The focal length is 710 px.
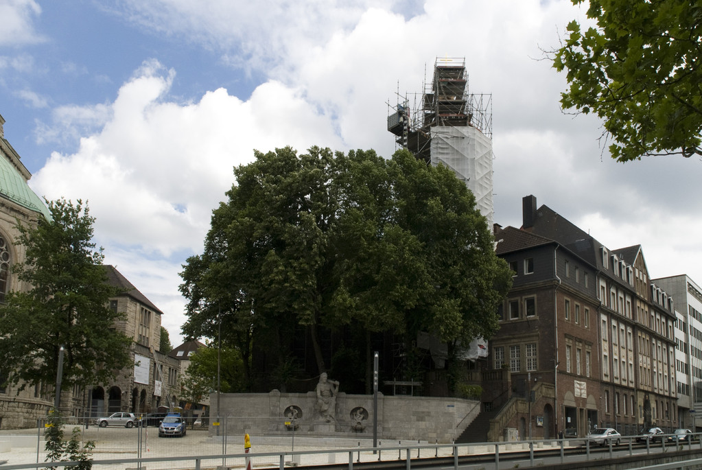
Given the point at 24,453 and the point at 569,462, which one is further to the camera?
the point at 24,453

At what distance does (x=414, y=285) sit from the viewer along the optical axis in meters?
38.2

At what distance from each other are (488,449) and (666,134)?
15.5 m

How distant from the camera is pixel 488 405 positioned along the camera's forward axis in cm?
4578

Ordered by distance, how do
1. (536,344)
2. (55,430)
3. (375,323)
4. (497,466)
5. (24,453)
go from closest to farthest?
(55,430), (497,466), (24,453), (375,323), (536,344)

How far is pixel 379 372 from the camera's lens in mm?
49375

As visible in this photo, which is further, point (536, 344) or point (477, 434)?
point (536, 344)

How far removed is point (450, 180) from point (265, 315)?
44.4 feet

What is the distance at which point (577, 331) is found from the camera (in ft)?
169

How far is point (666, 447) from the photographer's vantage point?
31.3 metres

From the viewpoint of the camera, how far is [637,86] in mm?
10000

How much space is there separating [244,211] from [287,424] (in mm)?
13227

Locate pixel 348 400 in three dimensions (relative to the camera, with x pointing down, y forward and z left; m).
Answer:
(9.12, 39.38, 0.11)

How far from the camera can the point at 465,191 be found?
43094 mm

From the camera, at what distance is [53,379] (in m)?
37.3

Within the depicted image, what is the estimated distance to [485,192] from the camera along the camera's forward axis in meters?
55.2

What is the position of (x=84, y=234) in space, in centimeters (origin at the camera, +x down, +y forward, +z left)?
(-4, 3878, 1445)

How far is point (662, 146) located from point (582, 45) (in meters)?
1.98

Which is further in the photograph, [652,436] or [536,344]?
[536,344]

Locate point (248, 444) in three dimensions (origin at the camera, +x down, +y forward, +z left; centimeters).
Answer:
(675, 2295, 329)

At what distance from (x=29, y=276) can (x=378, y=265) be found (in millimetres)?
18605

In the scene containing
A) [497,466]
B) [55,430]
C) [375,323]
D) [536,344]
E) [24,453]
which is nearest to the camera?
[55,430]

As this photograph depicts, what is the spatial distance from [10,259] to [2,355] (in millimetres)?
19468
